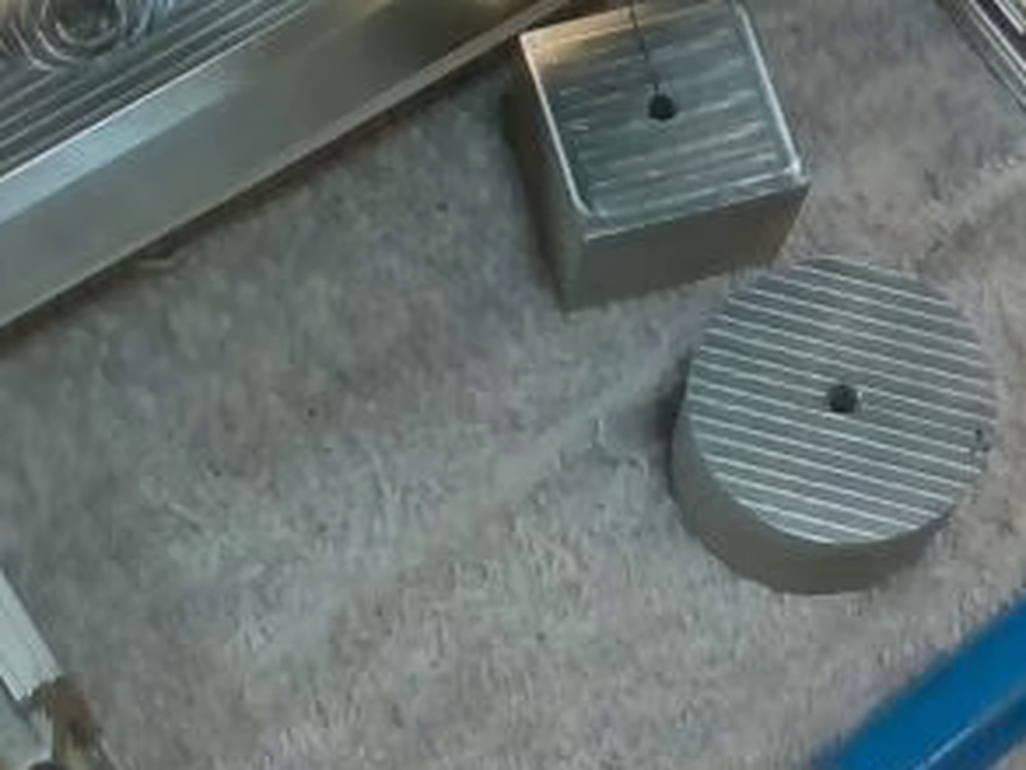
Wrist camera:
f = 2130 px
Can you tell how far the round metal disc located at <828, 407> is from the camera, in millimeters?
343 mm from the camera.

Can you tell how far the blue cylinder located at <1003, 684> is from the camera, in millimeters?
342 mm from the camera.

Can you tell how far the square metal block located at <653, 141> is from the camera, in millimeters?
355 mm from the camera.

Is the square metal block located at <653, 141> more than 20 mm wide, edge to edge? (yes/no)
Yes.

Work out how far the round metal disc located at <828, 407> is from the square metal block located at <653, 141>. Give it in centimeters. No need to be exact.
Roughly 5 cm in a straight line.

